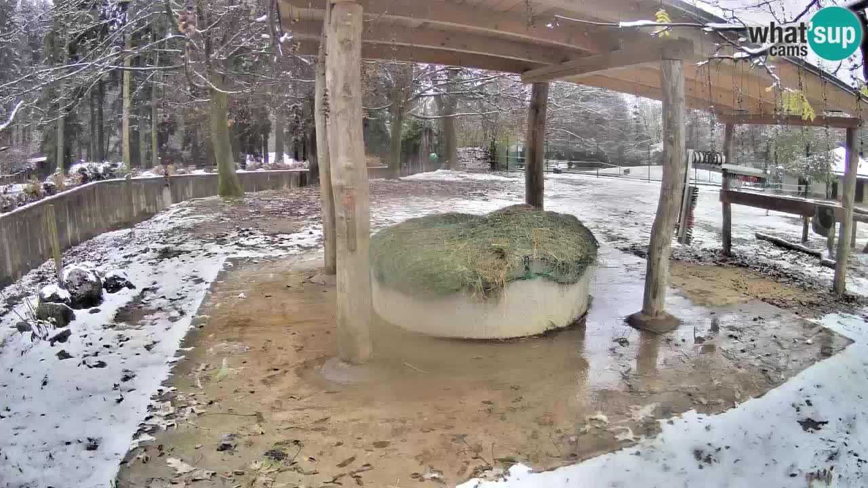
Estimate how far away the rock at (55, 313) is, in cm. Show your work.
Endpoints: (37, 305), (73, 320)
Actual span ~ 38.4 cm
Span in pixels = sqrt((73 - 37)**2 + (320 - 305)**2) = 39 px
Focal length ~ 600 px
Depth = focal length * actual span / span in pixels = 600 * 38.4 / 39 = 590.8 cm
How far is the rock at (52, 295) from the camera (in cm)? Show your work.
Endpoints: (38, 293), (70, 295)
Actual span ~ 33.7 cm
Span in pixels = sqrt((70 - 38)**2 + (295 - 293)**2) = 32 px
Depth = focal length * actual span / span in pixels = 600 * 33.7 / 32 = 631.9 cm
